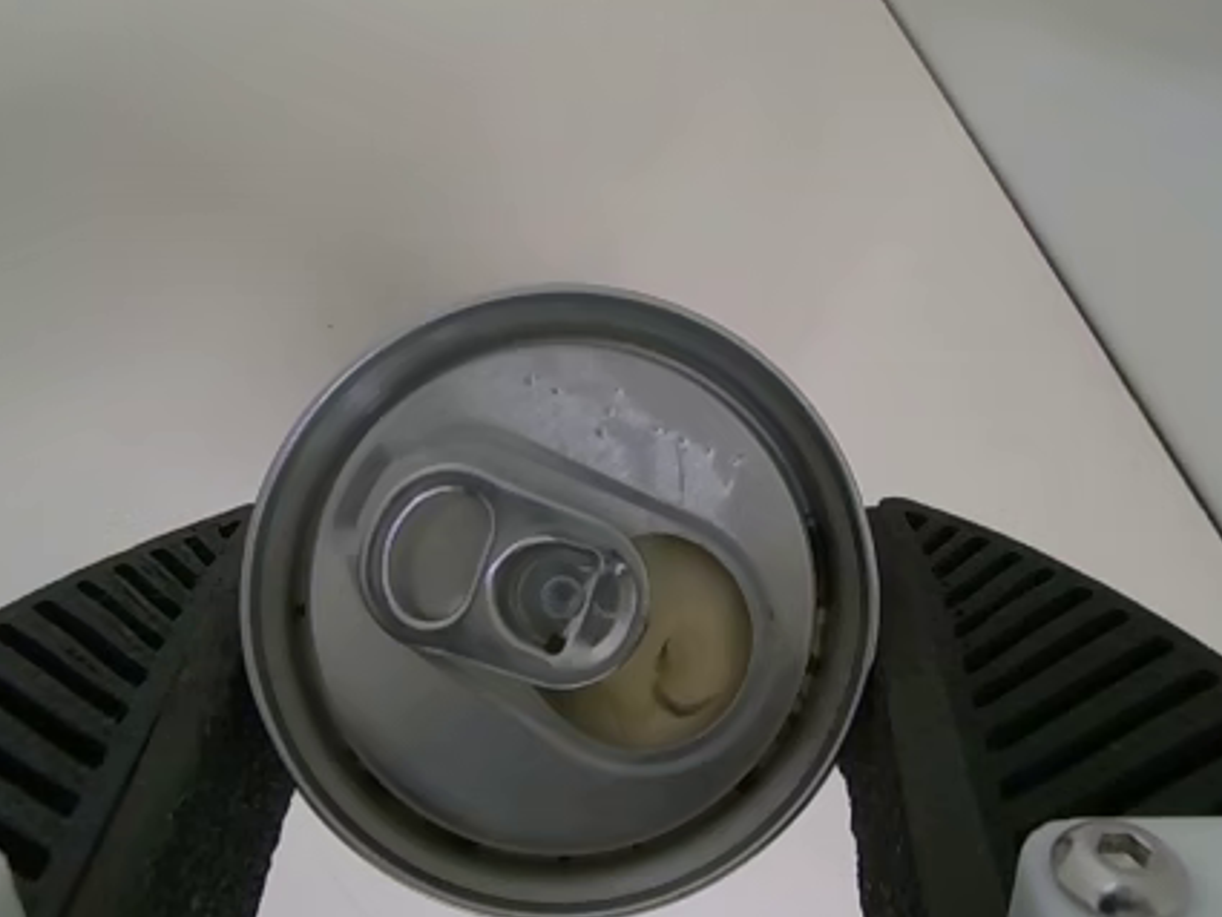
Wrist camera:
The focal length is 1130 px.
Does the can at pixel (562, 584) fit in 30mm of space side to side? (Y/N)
N.
